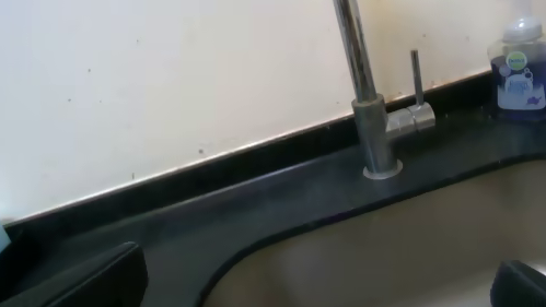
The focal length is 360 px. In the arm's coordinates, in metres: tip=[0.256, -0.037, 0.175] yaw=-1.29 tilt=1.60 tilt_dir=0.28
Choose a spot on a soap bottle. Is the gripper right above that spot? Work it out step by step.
Soap bottle: at (527, 71)
Where the gripper would land: below the picture
Gap right in the picture ≈ 0.210 m
Gap up in the picture ≈ 0.338 m
Picture right, in the arm's axes = (cos(yaw), sin(yaw)) = (cos(-1.29), sin(-1.29)) = (0.277, -0.961)
Picture up, in the arm's axes = (-sin(yaw), cos(yaw)) = (0.961, 0.277)
Move = gap right × picture right + gap up × picture up = 0.210 × (0.277, -0.961) + 0.338 × (0.961, 0.277) = (0.383, -0.108) m
New position = tip + move = (0.256, -0.037) + (0.383, -0.108) = (0.639, -0.145) m
Distance to move = √(0.383² + (-0.108)²) = 0.398 m
Lined up (within 0.02 m)? 0.398 ≥ 0.02, so no
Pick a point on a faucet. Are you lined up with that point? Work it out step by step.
Faucet: at (364, 89)
Where the gripper would land: below the picture
Gap right in the picture ≈ 0.026 m
Gap up in the picture ≈ 0.295 m
Picture right, in the arm's axes = (cos(yaw), sin(yaw)) = (cos(-1.29), sin(-1.29)) = (0.277, -0.961)
Picture up, in the arm's axes = (-sin(yaw), cos(yaw)) = (0.961, 0.277)
Move = gap right × picture right + gap up × picture up = 0.026 × (0.277, -0.961) + 0.295 × (0.961, 0.277) = (0.291, 0.057) m
New position = tip + move = (0.256, -0.037) + (0.291, 0.057) = (0.547, 0.020) m
Distance to move = √(0.291² + 0.057²) = 0.297 m
Lined up (within 0.02 m)? 0.297 ≥ 0.02, so no
